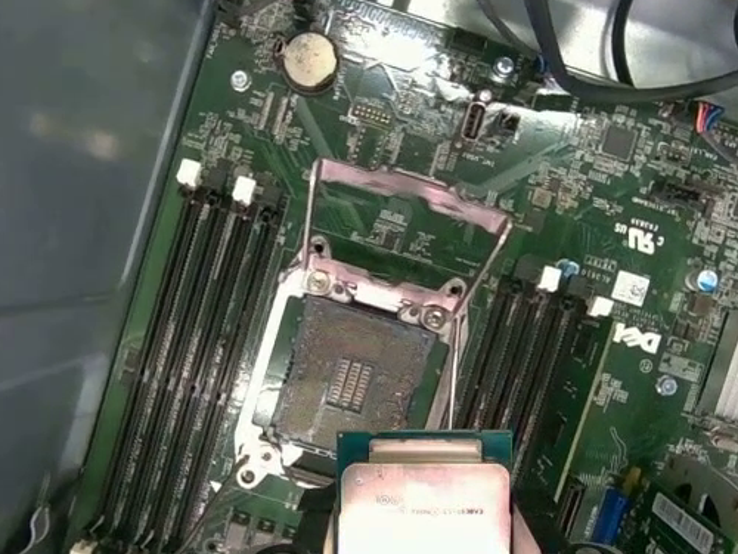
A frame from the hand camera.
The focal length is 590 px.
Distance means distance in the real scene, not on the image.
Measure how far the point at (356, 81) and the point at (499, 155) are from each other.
My estimate is 2.5 inches.
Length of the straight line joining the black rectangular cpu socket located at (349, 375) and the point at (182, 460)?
2.9 inches
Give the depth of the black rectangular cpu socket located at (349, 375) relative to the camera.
It's 9.0 inches away.
